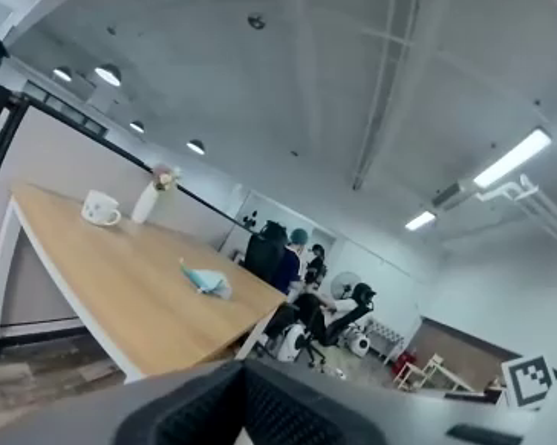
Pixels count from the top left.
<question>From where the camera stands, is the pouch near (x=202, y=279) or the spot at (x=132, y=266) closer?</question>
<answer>the spot at (x=132, y=266)</answer>
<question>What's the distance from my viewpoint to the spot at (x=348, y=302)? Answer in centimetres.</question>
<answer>251.8 cm</answer>
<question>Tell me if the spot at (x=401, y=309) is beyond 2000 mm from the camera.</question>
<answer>yes</answer>
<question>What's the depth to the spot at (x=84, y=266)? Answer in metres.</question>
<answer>0.339 m</answer>
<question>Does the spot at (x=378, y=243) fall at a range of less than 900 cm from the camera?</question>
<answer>yes</answer>
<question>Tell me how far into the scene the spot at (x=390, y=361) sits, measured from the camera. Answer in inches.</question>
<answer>170.8 in</answer>
